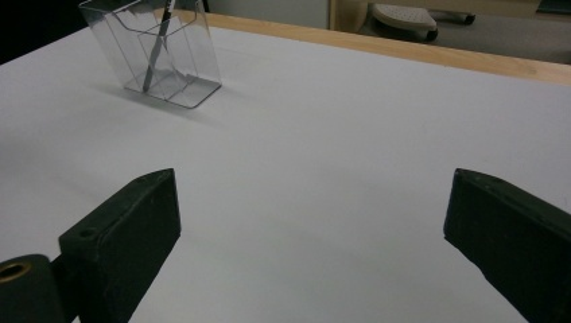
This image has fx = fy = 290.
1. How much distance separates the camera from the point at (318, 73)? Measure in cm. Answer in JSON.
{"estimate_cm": 36.8}
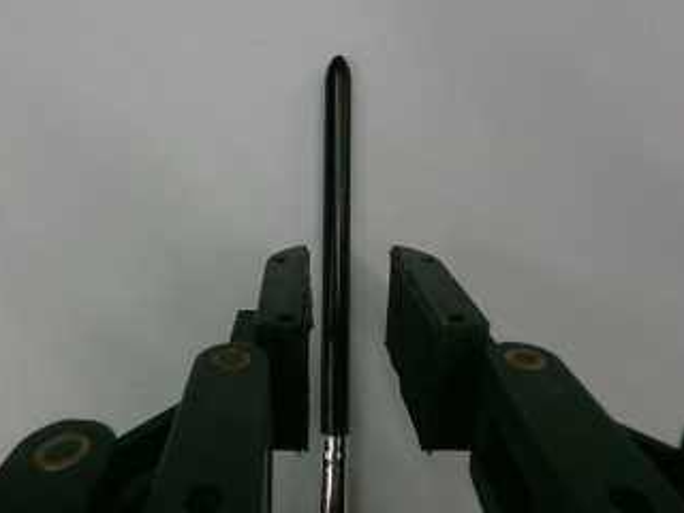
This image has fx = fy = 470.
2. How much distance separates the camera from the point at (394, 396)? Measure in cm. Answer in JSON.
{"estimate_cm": 12.8}
